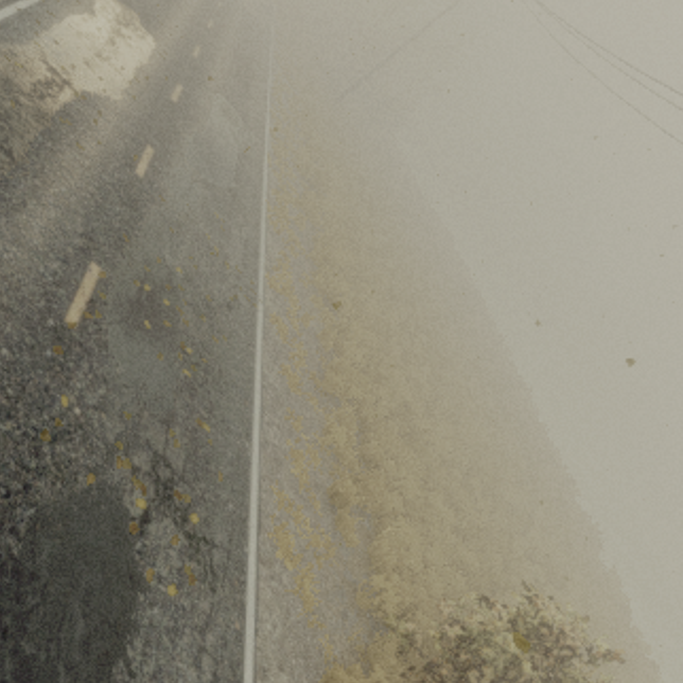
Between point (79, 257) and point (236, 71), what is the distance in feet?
57.2

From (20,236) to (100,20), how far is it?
31.7 feet

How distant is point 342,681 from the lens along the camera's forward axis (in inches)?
360

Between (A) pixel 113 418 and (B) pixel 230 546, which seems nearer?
(A) pixel 113 418

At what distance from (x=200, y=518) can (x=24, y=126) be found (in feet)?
21.1

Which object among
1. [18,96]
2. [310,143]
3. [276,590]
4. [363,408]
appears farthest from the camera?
[310,143]

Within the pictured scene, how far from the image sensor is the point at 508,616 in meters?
10.6

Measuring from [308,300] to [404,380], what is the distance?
4.25 metres

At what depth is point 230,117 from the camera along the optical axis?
19.7 m

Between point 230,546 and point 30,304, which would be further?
point 230,546

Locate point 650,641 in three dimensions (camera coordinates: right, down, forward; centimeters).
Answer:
(1165, 1148, 2971)

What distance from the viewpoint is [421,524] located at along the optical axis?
14.3m

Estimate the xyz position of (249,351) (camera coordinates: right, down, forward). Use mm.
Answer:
(-1719, 137, 12202)

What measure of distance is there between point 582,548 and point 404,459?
42.4 feet

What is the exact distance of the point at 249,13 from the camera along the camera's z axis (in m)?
34.3

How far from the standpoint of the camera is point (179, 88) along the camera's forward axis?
17.0 metres

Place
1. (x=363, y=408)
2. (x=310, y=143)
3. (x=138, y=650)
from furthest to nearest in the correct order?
(x=310, y=143) > (x=363, y=408) > (x=138, y=650)

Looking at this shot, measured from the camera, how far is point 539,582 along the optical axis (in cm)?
1969

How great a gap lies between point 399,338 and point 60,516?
15551 millimetres

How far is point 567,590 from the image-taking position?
70.8 ft

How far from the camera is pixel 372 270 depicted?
80.6 feet

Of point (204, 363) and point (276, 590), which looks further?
point (204, 363)
